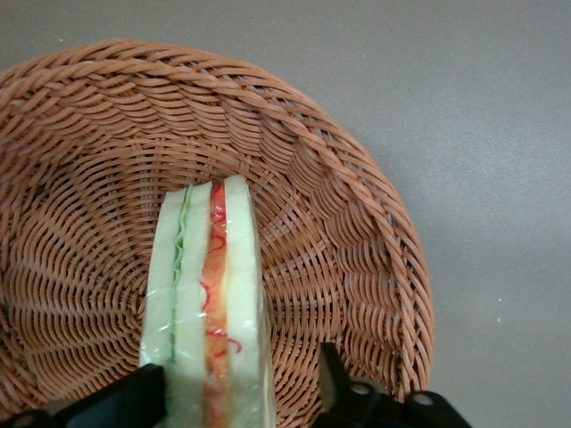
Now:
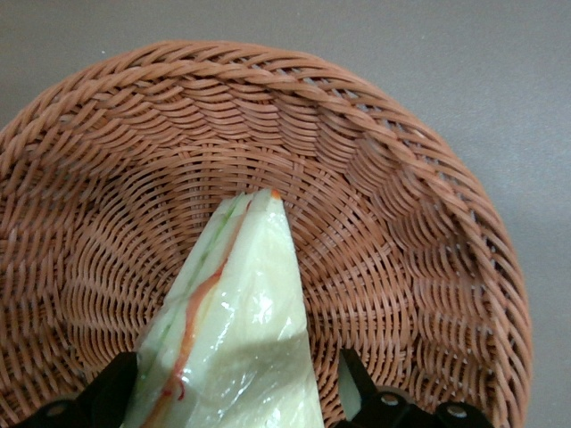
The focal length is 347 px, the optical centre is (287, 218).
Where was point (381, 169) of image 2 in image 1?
[315, 173]
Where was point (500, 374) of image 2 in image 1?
[406, 357]
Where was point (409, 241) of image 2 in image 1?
[340, 239]
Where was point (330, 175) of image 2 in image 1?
[273, 174]
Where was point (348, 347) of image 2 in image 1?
[283, 333]
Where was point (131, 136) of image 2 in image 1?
[84, 125]
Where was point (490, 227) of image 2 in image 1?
[403, 229]
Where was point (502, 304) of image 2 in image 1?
[409, 296]
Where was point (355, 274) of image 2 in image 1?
[291, 267]
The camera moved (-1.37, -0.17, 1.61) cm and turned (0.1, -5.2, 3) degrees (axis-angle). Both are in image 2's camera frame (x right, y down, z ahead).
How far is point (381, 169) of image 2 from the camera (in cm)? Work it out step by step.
Match in image 1: (315, 173)
Lens distortion: small
Without the rotation = (315, 173) rotated by (-0.1, 5.2, -3) degrees = (345, 171)
Disparity in x = 345 - 381 = -36 px
Pixels from centre = 345 - 287 = 58 px
Depth = (focal length * move right - pixels from centre * move ahead) / disparity = (347 * (-1.37) - 58 * 1.61) / (-36) = (-475.39 - 93.38) / (-36) = -568.77 / (-36) = 15.8 cm
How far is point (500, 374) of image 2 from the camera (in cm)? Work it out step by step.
Match in image 1: (406, 357)
Lens distortion: small
Without the rotation = (406, 357) rotated by (-0.1, 5.2, -3) degrees = (450, 355)
Disparity in x = 450 - 500 = -50 px
Pixels from centre = 450 - 287 = 163 px
Depth = (focal length * move right - pixels from centre * move ahead) / disparity = (347 * (-1.37) - 163 * 1.61) / (-50) = (-475.39 - 262.43) / (-50) = -737.82 / (-50) = 14.8 cm
